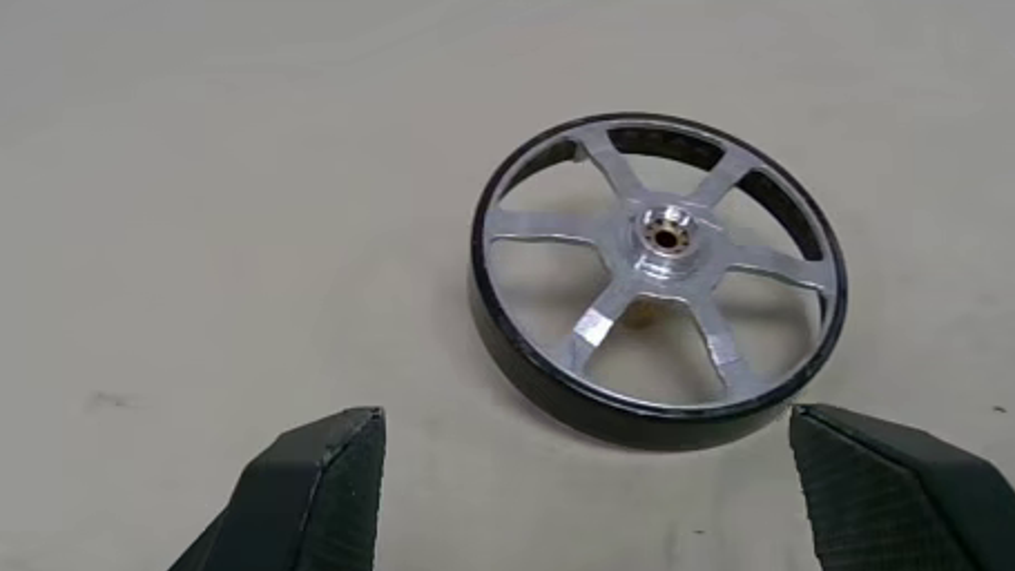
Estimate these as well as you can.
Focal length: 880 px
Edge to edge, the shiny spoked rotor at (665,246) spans 7.1 cm.
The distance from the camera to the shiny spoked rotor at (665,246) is 16.6 cm.
